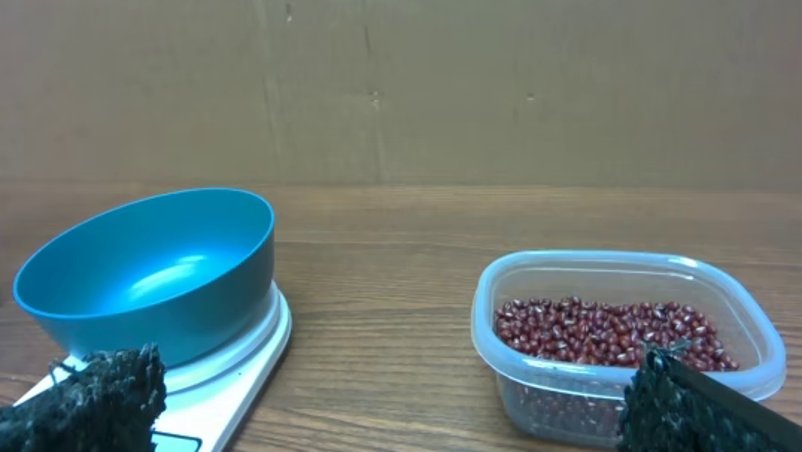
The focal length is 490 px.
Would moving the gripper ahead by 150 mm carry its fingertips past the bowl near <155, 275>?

no

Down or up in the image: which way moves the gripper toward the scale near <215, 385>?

down

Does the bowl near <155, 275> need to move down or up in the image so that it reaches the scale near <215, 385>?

down

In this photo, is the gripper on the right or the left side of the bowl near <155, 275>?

right

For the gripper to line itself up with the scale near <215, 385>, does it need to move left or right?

left

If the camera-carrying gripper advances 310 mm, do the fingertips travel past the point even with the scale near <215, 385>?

yes

